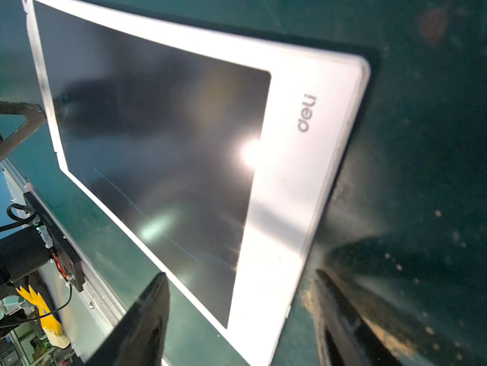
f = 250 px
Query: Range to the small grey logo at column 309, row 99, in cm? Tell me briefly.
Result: 7.9 cm from the camera.
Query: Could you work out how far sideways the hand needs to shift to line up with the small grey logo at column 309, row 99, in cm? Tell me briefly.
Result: Maybe 2.3 cm to the right.
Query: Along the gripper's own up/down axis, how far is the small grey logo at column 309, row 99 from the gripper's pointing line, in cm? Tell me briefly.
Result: A correction of 6.5 cm up.
